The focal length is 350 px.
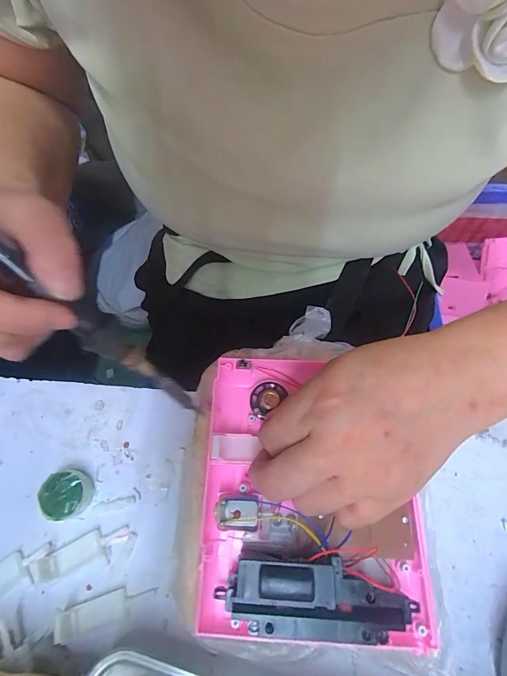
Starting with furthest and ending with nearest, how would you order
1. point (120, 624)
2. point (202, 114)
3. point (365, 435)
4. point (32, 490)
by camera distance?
point (32, 490)
point (120, 624)
point (202, 114)
point (365, 435)

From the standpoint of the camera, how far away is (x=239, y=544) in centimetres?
21.7

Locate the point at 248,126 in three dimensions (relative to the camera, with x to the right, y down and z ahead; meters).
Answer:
(-0.003, -0.115, 0.189)

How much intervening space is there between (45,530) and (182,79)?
0.302 meters

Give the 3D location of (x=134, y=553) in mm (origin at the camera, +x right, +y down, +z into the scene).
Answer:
(-84, 150, 240)

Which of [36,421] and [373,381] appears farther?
[36,421]

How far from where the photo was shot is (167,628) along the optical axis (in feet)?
0.732

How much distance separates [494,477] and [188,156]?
1.020 feet

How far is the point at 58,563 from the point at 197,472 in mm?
119

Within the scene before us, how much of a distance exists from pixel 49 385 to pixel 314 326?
0.231m

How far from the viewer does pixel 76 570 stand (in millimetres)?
235

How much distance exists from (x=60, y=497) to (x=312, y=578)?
0.178 metres

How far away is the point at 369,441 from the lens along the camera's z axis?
0.167 metres

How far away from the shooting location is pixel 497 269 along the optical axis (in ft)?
2.495

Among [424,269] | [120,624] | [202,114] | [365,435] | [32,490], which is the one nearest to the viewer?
[365,435]

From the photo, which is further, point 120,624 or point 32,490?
point 32,490

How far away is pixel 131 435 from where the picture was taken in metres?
0.275

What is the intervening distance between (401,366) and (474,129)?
125 millimetres

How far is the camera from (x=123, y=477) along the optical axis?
0.263 meters

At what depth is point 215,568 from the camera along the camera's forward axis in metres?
0.210

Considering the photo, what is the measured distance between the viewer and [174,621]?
0.736ft

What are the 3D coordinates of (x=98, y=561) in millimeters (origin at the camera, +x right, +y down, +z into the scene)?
(-107, 154, 237)

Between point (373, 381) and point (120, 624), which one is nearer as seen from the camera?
point (373, 381)
